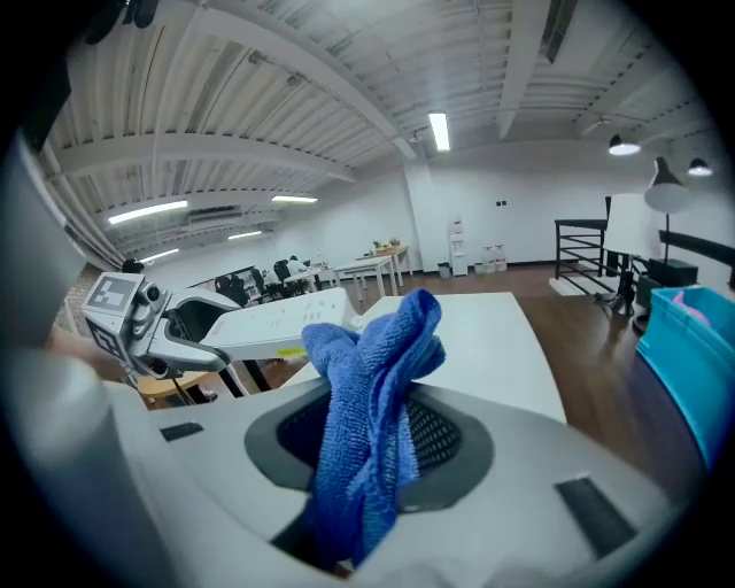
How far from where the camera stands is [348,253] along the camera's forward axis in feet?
15.186

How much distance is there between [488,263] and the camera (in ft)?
10.055

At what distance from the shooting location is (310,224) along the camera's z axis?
15.969 feet

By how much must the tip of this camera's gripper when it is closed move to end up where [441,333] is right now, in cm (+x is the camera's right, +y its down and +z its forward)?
(22.0, 7.0, 37.3)

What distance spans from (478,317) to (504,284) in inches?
103.96

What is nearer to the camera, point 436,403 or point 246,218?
point 436,403

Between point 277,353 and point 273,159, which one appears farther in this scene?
point 273,159

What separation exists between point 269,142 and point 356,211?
254.7 centimetres

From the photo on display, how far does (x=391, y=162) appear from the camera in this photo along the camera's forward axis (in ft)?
11.252

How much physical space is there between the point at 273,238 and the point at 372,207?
3829 millimetres

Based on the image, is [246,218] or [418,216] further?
[246,218]

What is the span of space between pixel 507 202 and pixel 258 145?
4426 mm

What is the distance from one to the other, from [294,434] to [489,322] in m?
0.568

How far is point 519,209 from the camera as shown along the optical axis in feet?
8.310

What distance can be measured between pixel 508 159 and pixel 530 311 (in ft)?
9.779

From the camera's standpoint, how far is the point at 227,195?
2.801 metres

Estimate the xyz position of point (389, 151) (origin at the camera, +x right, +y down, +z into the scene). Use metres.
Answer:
(0.458, -3.134, 3.208)

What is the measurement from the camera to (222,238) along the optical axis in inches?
166.11

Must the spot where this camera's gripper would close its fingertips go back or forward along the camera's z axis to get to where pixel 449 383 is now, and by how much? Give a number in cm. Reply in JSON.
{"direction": "forward", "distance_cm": 20.0}

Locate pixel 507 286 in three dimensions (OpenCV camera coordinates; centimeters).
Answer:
(216.7, -8.2, 229.9)

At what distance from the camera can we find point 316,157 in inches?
110.95

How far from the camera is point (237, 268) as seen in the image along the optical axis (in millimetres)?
4671

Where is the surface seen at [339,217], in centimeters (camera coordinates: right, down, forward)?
(-80.8, -200.5, 442.0)

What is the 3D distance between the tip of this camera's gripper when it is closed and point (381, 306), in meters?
0.687

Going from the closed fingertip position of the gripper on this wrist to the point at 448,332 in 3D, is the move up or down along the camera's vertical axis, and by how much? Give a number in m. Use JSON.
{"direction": "down", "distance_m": 0.067}

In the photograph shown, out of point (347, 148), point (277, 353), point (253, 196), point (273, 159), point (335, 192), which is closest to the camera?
point (277, 353)

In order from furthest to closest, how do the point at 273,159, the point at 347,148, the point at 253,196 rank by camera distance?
the point at 253,196
the point at 347,148
the point at 273,159
